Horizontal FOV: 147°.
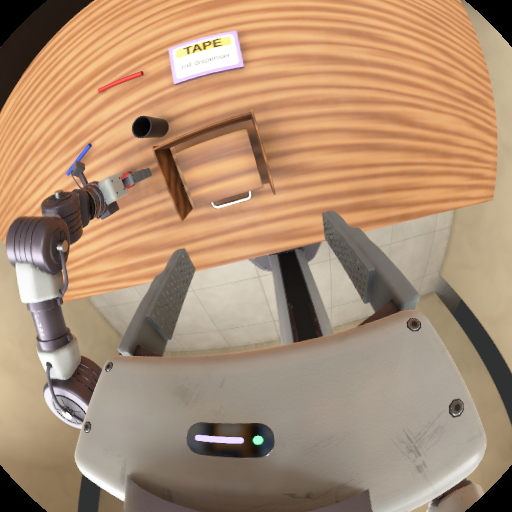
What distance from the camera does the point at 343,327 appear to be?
1977 millimetres

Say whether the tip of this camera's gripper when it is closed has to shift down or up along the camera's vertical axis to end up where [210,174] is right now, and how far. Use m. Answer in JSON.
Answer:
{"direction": "up", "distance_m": 0.155}

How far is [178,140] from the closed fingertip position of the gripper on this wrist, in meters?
0.289

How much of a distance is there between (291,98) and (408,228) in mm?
1642

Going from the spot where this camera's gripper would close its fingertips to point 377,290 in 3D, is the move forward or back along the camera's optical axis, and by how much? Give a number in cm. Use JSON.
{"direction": "back", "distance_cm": 7.1}

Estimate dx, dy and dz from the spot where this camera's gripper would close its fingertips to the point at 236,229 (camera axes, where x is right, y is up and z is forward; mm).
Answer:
(-50, 60, 371)

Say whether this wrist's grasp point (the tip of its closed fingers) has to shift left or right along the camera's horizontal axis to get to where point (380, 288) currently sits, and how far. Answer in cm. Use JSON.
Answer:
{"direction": "right", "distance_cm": 5.4}

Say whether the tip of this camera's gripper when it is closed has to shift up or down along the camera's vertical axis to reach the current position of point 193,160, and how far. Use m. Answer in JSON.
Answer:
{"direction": "up", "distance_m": 0.182}

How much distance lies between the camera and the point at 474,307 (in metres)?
1.079

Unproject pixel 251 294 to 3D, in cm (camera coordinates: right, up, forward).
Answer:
(-3.9, -33.7, 171.8)

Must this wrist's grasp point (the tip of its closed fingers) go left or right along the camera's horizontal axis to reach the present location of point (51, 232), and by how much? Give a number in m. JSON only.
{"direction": "left", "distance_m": 0.236}

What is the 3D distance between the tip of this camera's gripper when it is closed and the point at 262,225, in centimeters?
37.3

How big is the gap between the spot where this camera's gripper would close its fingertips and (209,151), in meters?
0.294

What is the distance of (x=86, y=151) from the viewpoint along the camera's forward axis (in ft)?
1.169

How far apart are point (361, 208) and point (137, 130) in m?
0.582

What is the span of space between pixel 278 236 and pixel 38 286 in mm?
516

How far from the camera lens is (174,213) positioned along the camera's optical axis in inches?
19.15

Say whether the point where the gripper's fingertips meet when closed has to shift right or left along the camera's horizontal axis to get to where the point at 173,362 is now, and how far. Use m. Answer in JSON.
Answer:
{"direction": "left", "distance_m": 0.022}

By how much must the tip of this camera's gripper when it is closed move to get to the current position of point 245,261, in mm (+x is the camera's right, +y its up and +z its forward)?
(-80, -52, 1386)

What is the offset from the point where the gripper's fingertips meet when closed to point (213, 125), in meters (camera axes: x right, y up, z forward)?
(-0.069, 0.208, 0.132)
